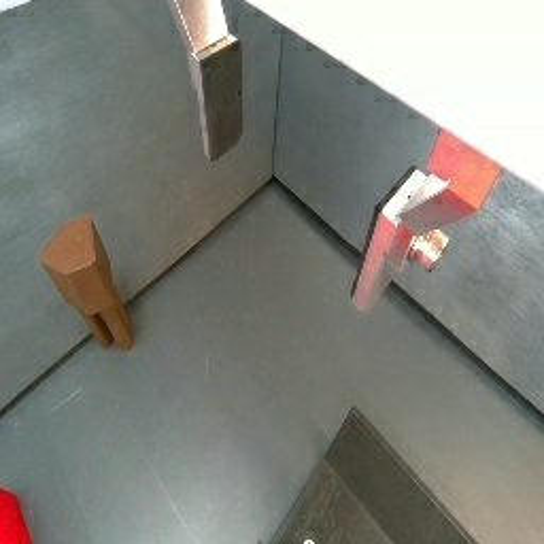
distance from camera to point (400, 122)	0.33 m.
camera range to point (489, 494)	0.25 m.
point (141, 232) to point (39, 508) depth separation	0.08 m.
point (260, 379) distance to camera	0.30 m.
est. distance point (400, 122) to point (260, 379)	0.23 m.
